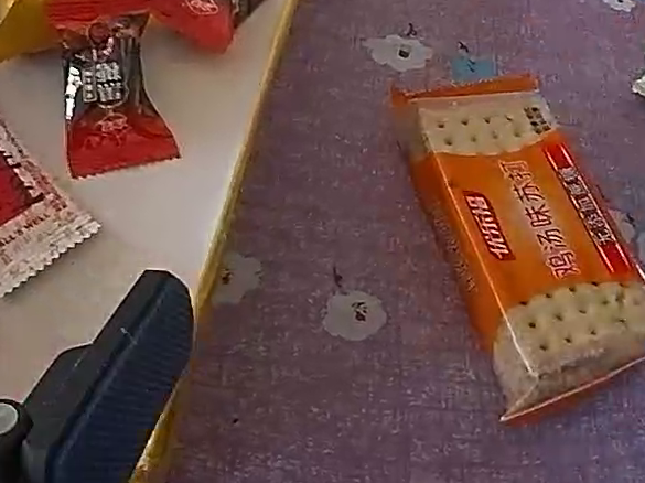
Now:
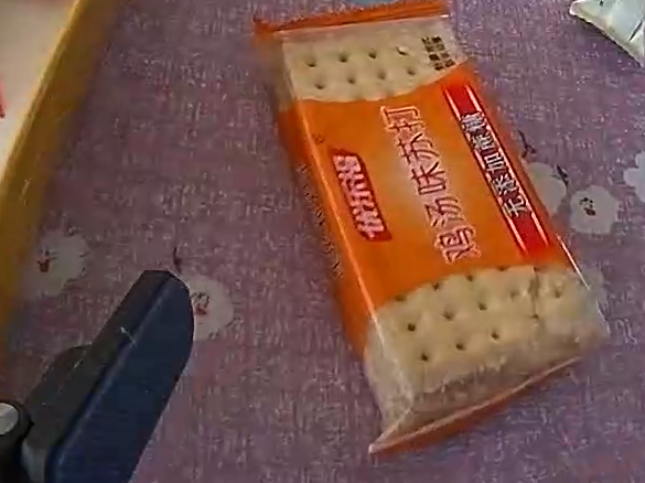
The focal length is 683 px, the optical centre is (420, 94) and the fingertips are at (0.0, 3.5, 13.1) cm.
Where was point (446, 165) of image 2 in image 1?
[550, 206]
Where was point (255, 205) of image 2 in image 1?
[397, 235]
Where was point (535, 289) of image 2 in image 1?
[620, 299]
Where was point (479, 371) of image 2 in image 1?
[583, 357]
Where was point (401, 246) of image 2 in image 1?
[522, 264]
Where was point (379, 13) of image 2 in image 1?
[487, 87]
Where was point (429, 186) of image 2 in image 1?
[539, 221]
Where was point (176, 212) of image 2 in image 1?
[334, 239]
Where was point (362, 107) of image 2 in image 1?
[484, 160]
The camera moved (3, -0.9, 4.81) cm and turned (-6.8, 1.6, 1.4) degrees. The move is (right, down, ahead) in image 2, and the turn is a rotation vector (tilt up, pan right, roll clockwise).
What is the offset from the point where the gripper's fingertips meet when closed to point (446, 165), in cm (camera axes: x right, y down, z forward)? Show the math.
In image 1: (550, 206)
Lens distortion: small
Corrected for the turn = (550, 206) rotated by (6.8, -1.6, -1.4) degrees = (531, 121)
Parallax in x = 531 - 446 = 85 px
Pixels from centre = 531 - 420 = 111 px
Depth = (focal length * move right - pixels from centre * move ahead) / parallax = (683 * 3 - 111 * 4.81) / 85 = (2049 - 533.91) / 85 = 1515.09 / 85 = 17.8 cm
Right of the camera = (x - centre x) * depth / focal length = (446 - 420) * 17.8 / 683 = 0.7 cm
Down from the camera = (y - centre y) * depth / focal length = (165 - 94) * 17.8 / 683 = 1.9 cm
From the fingertips = (right, down, depth) - fingertips = (0.7, 1.9, 17.8) - (0.0, 3.5, 13.1) = (0.7, -1.6, 4.7) cm
Would closing now pinch that exact spot? no
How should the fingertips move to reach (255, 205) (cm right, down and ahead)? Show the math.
In image 1: (397, 235)
Lens distortion: small
Corrected for the turn = (397, 235) rotated by (6.8, -1.6, -1.4) degrees = (381, 153)
Parallax in x = 381 - 255 = 126 px
Pixels from centre = 381 - 420 = -39 px
Depth = (focal length * move right - pixels from centre * move ahead) / parallax = (683 * 3 - (-39) * 4.81) / 126 = (2049 - (-187.59)) / 126 = 2236.59 / 126 = 17.8 cm
Right of the camera = (x - centre x) * depth / focal length = (255 - 420) * 17.8 / 683 = -4.3 cm
Down from the camera = (y - centre y) * depth / focal length = (205 - 94) * 17.8 / 683 = 2.9 cm
From the fingertips = (right, down, depth) - fingertips = (-4.3, 2.9, 17.8) - (0.0, 3.5, 13.1) = (-4.3, -0.6, 4.7) cm
Would closing now pinch that exact spot? no
